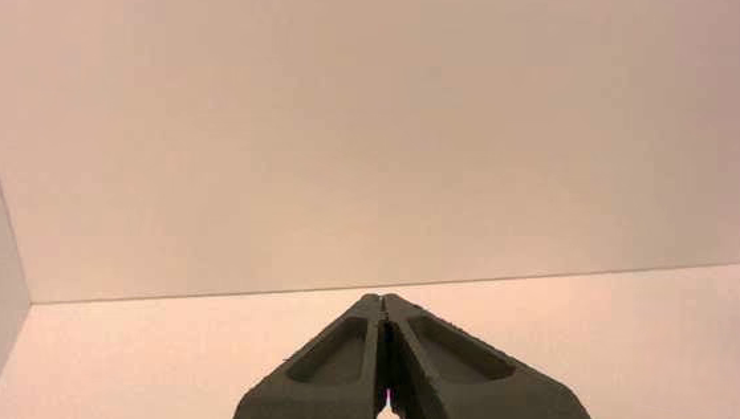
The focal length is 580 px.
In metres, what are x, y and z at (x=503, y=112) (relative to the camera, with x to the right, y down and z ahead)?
(0.147, -0.108, 0.645)

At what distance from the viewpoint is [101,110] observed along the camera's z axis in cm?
56.3

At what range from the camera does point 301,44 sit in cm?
56.5

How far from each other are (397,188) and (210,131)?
221mm

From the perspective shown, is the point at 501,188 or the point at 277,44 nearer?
the point at 277,44

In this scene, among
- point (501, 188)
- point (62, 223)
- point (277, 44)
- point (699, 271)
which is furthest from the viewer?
point (699, 271)

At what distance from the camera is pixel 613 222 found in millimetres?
763

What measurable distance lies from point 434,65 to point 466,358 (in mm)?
535

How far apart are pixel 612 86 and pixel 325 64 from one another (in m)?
0.323

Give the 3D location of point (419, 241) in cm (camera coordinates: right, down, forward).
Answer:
(6.1, 4.1, 72.3)

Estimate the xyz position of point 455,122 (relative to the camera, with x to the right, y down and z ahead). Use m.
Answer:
(0.094, -0.096, 0.643)

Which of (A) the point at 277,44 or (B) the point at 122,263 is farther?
(B) the point at 122,263

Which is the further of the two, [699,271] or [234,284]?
[699,271]

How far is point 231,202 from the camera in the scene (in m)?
0.646

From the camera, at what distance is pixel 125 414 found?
559 mm

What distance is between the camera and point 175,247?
66.5 centimetres

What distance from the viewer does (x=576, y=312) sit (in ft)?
2.423

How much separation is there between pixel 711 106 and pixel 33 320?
0.835 m

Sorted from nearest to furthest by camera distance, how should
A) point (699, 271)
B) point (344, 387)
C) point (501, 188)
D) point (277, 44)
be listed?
point (344, 387) < point (277, 44) < point (501, 188) < point (699, 271)

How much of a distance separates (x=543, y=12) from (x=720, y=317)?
46.4 centimetres

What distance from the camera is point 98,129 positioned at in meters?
0.573

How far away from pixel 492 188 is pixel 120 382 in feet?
1.551

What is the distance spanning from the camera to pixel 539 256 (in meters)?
0.773
